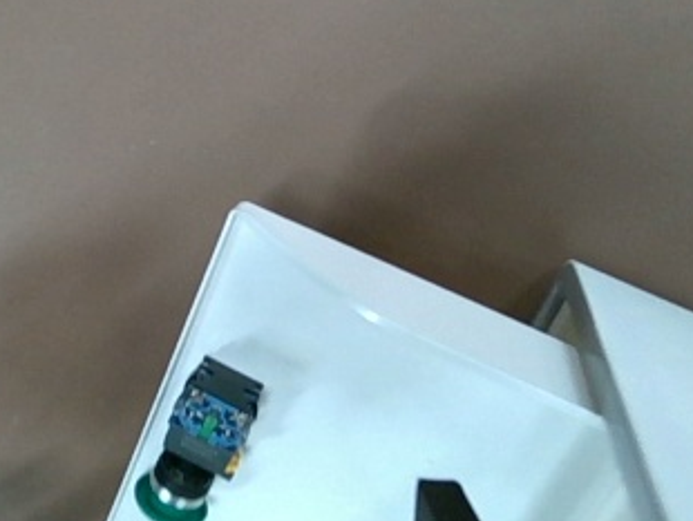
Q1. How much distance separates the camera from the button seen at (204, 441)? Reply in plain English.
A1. 41.6 centimetres from the camera.

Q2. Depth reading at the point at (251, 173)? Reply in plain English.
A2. The point at (251, 173) sits about 46.2 centimetres away.

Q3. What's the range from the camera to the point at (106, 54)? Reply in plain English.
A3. It's about 44.2 centimetres away.

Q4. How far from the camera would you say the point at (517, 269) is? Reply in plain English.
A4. Estimated at 46.9 centimetres.

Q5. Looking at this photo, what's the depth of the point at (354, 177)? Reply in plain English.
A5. I'd say 45.8 centimetres.

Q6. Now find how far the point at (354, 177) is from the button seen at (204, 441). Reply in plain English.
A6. Close to 15.4 centimetres.

